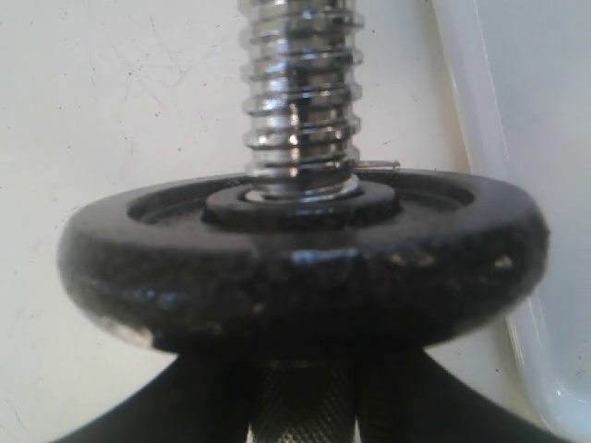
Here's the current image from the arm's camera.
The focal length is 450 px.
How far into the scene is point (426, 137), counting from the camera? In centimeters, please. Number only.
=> 18.0
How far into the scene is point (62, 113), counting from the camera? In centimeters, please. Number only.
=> 16.8
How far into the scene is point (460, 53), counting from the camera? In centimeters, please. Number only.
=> 17.7
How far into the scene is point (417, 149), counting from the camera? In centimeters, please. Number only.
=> 17.9
